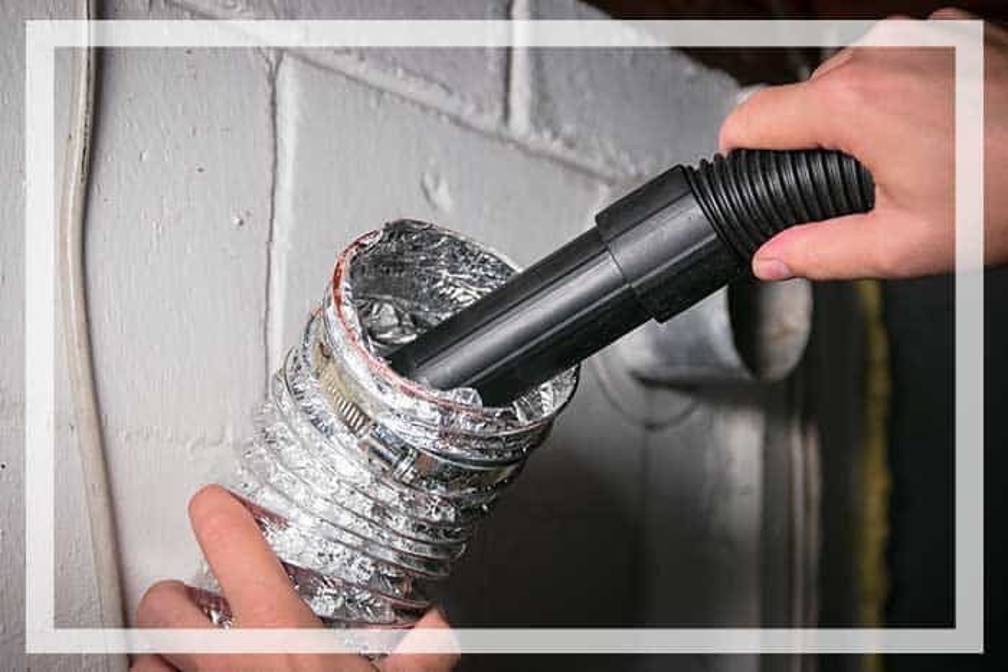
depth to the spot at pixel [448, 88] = 35.1 inches
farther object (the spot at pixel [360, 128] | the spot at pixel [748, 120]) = the spot at pixel [360, 128]
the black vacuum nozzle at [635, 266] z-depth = 26.5 inches
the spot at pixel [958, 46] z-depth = 26.2 inches
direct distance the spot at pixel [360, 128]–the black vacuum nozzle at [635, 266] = 8.7 inches
